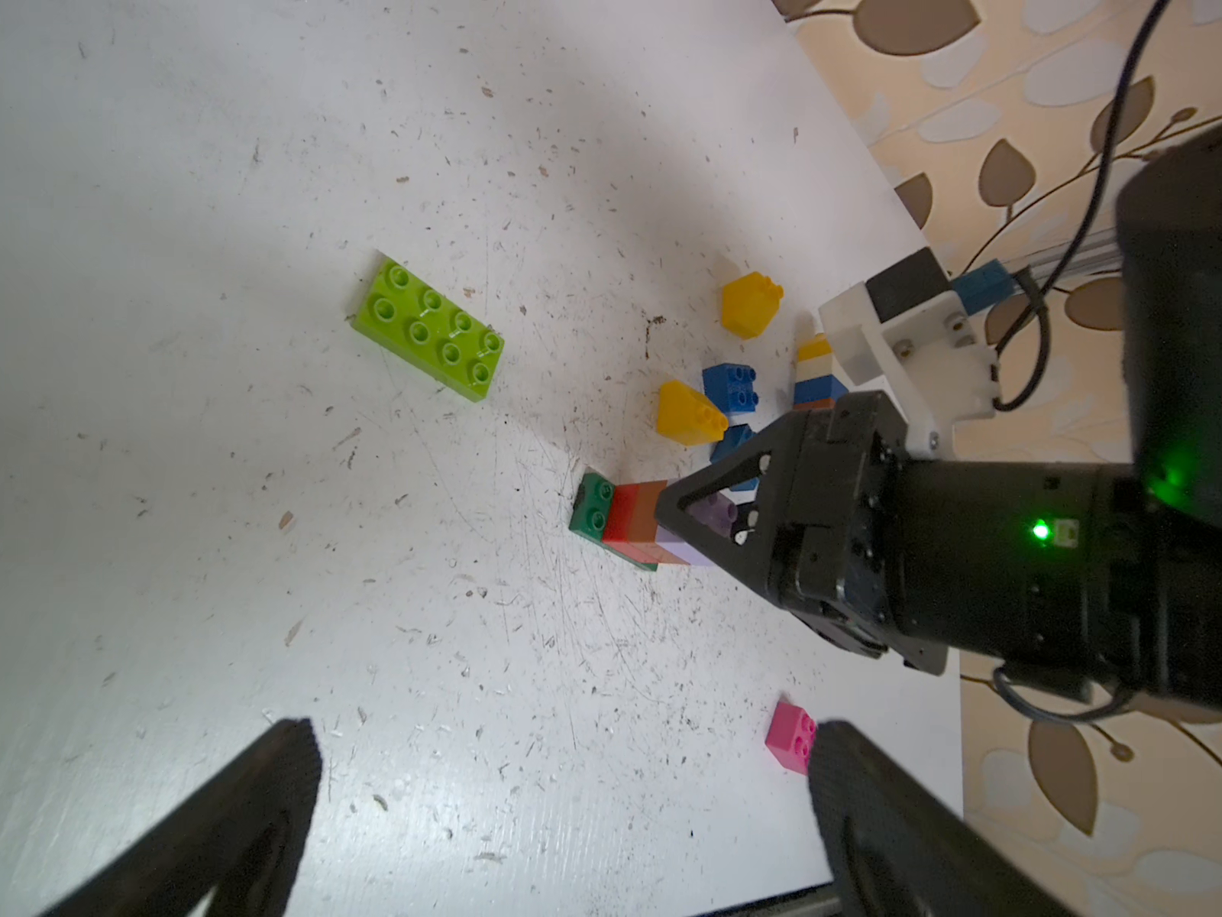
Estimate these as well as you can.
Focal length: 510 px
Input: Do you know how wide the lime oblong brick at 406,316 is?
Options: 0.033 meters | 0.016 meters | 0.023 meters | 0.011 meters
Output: 0.033 meters
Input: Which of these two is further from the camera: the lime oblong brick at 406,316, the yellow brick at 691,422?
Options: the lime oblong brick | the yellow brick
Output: the yellow brick
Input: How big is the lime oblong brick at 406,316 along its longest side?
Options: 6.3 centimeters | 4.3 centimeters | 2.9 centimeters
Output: 6.3 centimeters
